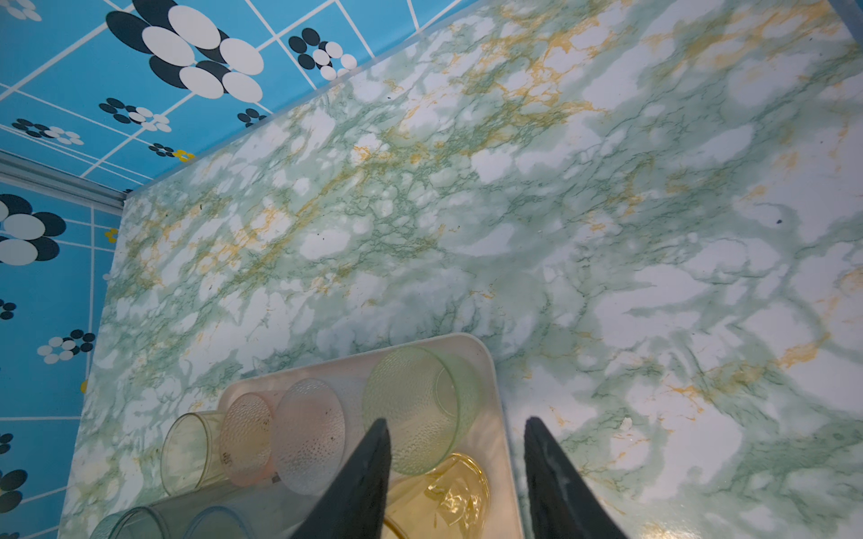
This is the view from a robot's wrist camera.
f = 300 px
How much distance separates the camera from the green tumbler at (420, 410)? 0.204 m.
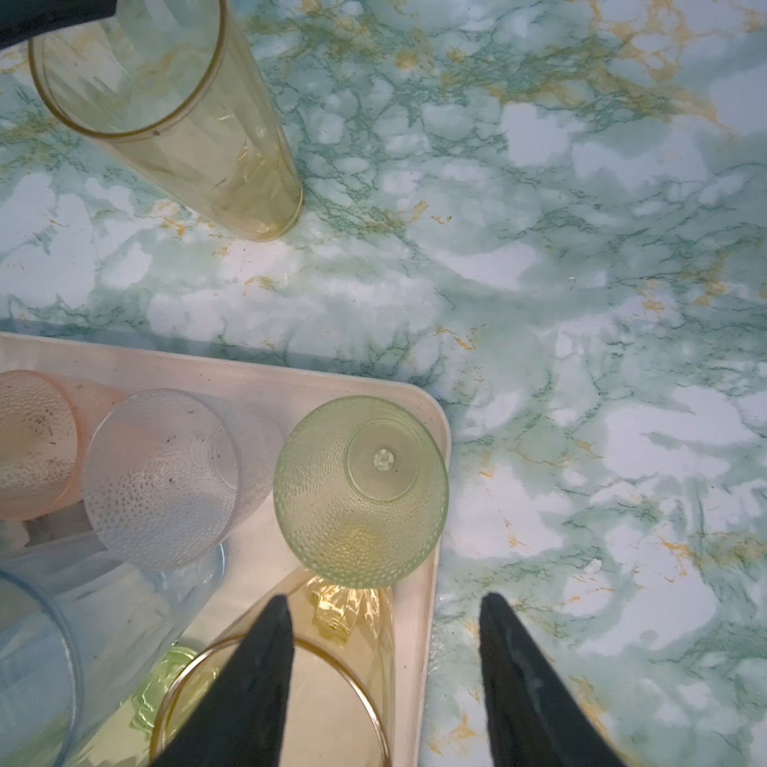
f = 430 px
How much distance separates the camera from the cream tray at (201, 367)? 0.294 m.
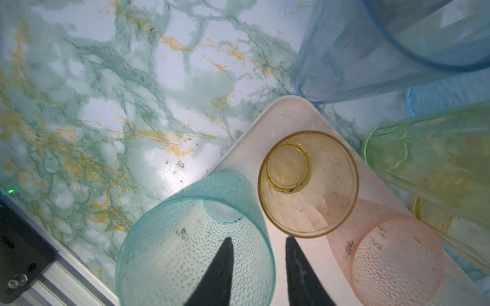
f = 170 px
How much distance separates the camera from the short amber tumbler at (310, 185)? 0.185 m.
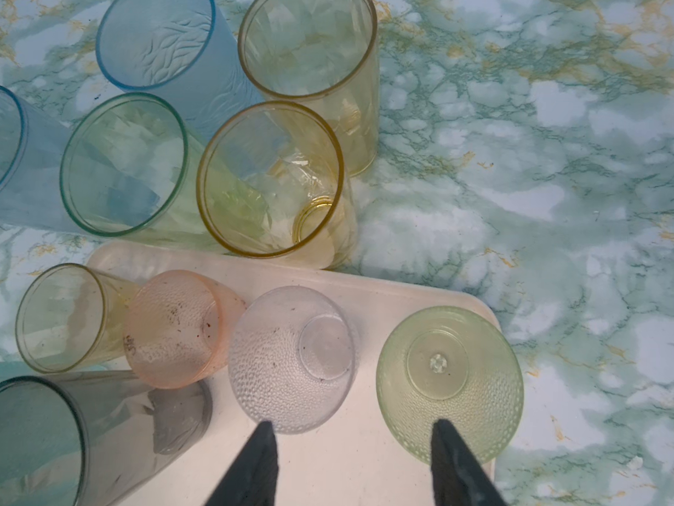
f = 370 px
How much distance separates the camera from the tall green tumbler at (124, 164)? 0.247 m.
